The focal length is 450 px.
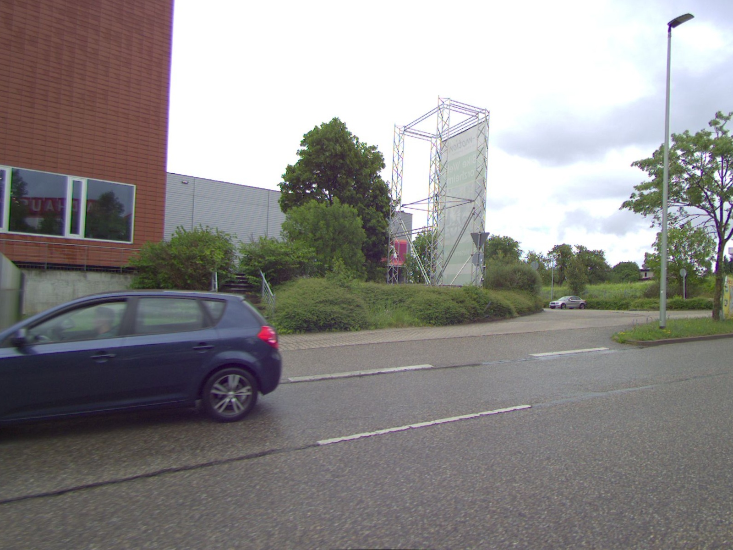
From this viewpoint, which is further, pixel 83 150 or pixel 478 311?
pixel 83 150

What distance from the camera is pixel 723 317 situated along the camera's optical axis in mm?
17489

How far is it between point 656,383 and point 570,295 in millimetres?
45795

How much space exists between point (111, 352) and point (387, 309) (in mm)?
11542

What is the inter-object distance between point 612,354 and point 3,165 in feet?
73.6

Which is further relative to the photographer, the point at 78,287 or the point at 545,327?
the point at 78,287

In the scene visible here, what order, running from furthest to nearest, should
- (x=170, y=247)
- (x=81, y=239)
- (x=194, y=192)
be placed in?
(x=194, y=192)
(x=81, y=239)
(x=170, y=247)

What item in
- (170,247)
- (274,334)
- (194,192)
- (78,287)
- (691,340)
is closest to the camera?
(274,334)

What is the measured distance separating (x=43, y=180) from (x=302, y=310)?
29.8 meters

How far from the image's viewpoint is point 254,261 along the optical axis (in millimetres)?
17817

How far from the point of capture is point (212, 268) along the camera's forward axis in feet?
53.9

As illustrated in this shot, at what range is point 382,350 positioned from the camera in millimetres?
10216

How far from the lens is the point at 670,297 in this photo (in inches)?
1292

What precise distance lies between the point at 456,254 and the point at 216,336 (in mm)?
20212

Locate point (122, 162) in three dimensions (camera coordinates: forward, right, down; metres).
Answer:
(20.73, -10.90, -4.83)

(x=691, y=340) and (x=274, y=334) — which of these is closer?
(x=274, y=334)

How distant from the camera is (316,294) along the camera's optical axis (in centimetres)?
1416

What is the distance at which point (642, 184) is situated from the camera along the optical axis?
69.5 ft

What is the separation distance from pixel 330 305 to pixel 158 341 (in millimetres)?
8996

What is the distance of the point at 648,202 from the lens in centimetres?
1789

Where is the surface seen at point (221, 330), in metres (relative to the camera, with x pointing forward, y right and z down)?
(5.34, -1.69, 0.63)

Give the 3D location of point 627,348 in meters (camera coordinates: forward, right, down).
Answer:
(11.06, 6.57, 1.77)

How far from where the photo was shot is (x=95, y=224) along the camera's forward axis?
72.1ft
